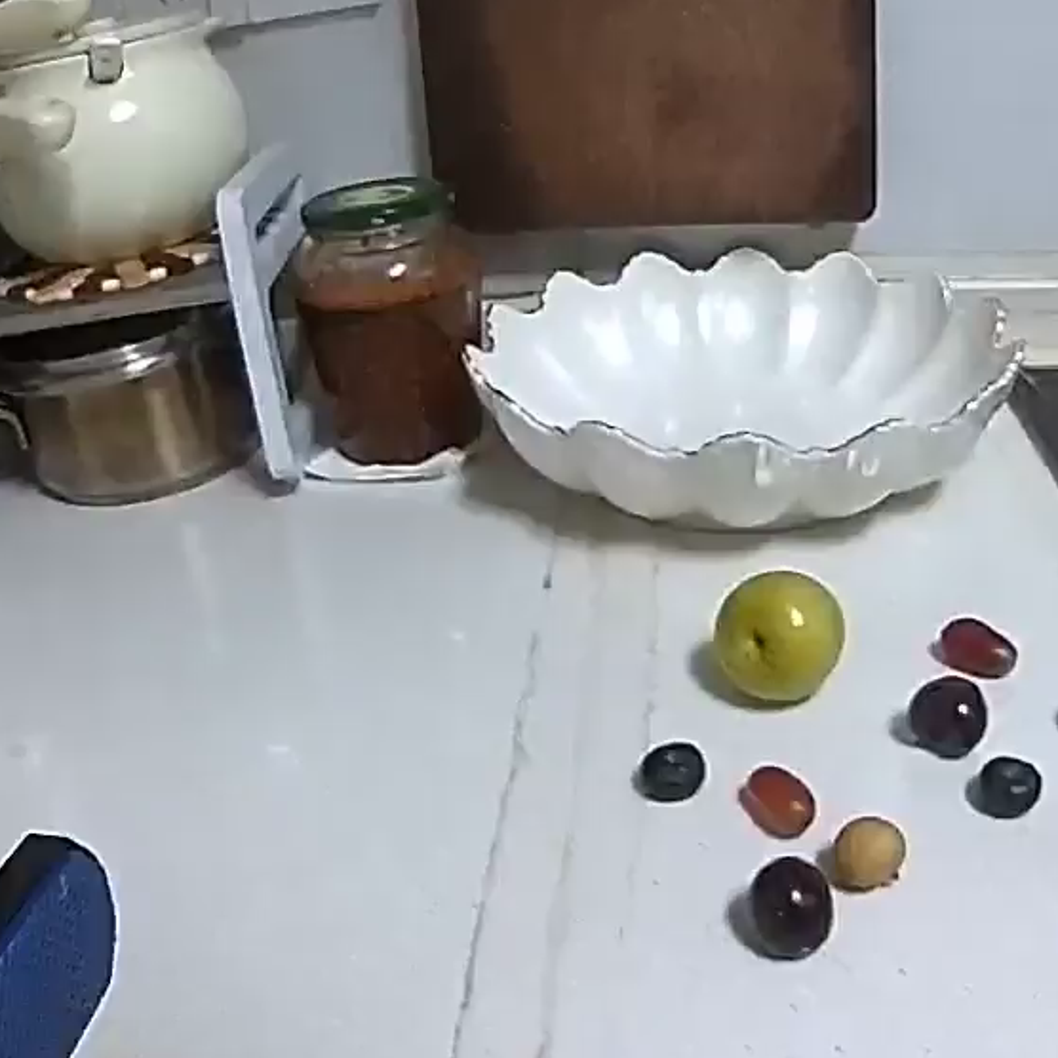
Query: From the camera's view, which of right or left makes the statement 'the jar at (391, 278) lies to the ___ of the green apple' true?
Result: left
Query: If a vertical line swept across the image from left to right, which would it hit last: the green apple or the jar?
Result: the green apple
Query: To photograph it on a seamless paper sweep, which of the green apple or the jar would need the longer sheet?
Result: the jar
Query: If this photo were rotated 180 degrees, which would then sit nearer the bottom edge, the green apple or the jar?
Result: the jar
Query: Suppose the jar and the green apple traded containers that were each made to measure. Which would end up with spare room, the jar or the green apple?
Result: the green apple
